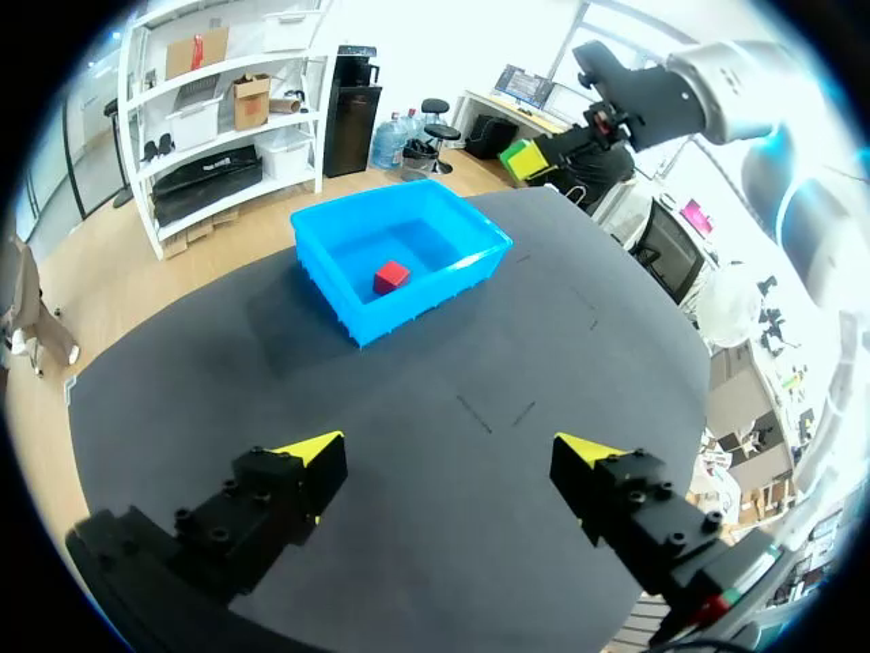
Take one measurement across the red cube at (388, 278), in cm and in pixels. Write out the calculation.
Real span ~ 4.2 cm
Edge pixels: (375, 291), (402, 267)
Span in pixels = sqrt((402 - 375)**2 + (291 - 267)**2) = 36 px
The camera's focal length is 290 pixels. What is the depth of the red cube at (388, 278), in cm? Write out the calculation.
Depth = focal length * real span / span in pixels = 290 * 4.2 / 36 = 33.8 cm
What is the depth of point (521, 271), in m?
0.440
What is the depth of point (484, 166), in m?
2.473
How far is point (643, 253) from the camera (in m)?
1.286
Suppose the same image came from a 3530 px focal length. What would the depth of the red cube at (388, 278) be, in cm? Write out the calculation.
Depth = focal length * real span / span in pixels = 3530 * 4.2 / 36 = 411.8 cm
